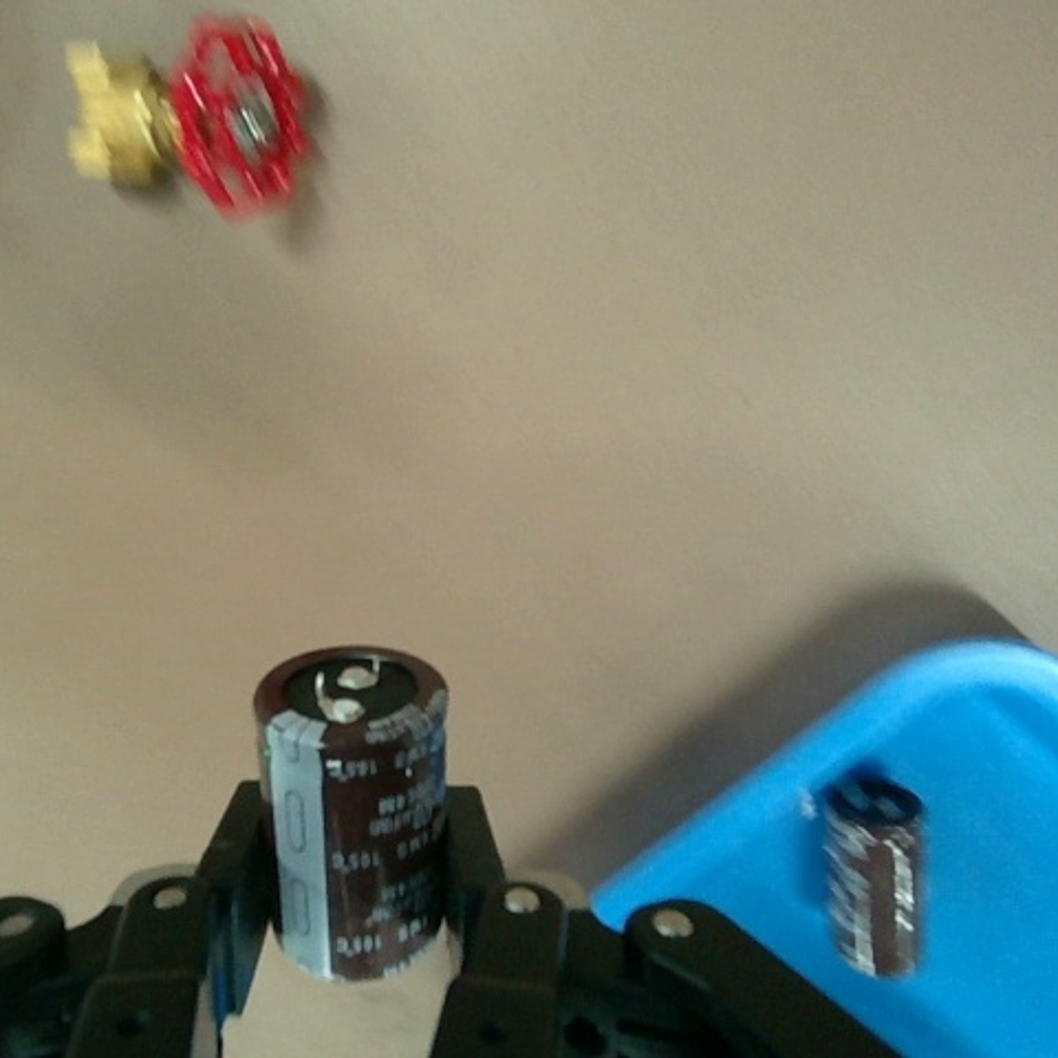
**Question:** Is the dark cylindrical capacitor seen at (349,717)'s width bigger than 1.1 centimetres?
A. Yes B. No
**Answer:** A

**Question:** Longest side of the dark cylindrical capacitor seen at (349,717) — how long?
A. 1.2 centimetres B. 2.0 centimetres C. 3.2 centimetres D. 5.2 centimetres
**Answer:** D

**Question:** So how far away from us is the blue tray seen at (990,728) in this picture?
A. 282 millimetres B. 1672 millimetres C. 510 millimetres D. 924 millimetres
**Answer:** A

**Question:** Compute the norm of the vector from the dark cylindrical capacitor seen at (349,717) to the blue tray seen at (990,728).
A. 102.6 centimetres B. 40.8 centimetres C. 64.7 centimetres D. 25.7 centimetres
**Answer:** D

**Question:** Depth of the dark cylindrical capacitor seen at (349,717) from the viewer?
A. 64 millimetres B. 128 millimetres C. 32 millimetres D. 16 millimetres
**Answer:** B

